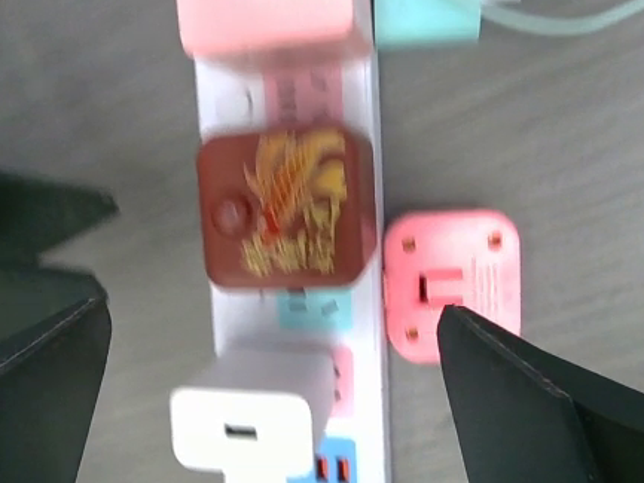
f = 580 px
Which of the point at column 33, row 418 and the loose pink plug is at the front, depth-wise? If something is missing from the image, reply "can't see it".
The point at column 33, row 418.

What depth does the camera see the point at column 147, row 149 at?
11.7 inches.

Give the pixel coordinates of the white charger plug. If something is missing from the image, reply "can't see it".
column 250, row 428

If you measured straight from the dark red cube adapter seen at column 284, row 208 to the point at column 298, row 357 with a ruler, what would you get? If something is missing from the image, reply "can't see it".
3.2 inches.

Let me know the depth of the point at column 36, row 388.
4.0 inches.

